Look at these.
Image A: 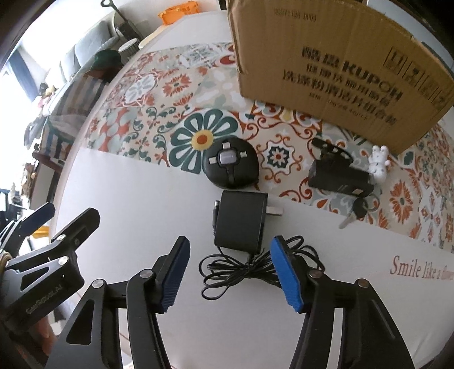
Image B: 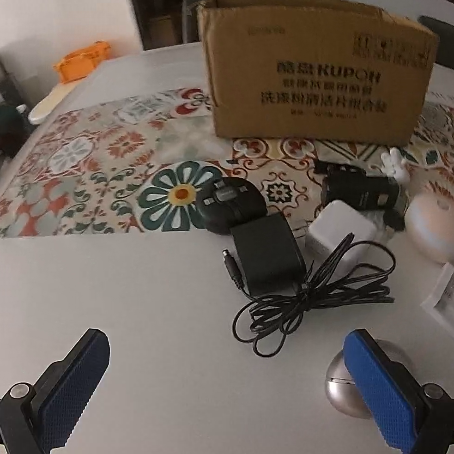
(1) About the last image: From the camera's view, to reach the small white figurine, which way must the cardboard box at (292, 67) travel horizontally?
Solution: right
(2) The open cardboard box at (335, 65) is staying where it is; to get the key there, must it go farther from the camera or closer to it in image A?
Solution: closer
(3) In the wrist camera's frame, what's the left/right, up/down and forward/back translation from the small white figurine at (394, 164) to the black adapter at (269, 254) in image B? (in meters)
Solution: left: 0.137 meters, then down: 0.087 meters, then back: 0.045 meters
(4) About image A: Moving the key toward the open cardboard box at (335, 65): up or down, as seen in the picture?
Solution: up
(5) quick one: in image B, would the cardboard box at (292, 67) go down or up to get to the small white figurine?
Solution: down
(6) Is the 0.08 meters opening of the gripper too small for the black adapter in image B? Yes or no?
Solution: no
